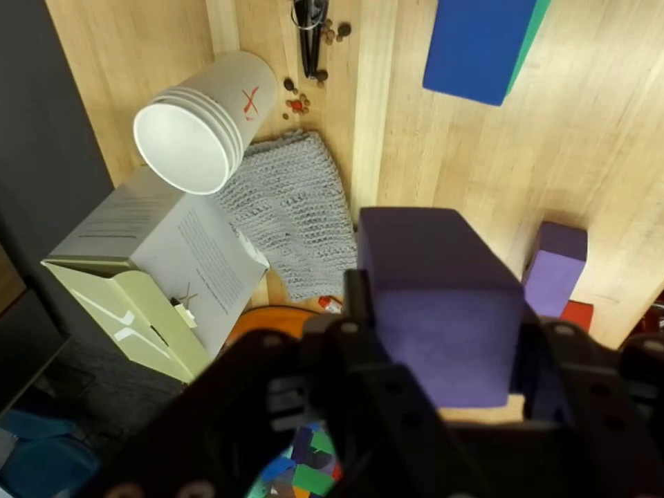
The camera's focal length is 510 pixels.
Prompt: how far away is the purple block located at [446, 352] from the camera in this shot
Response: 0.131m

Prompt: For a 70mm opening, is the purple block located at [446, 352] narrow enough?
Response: yes

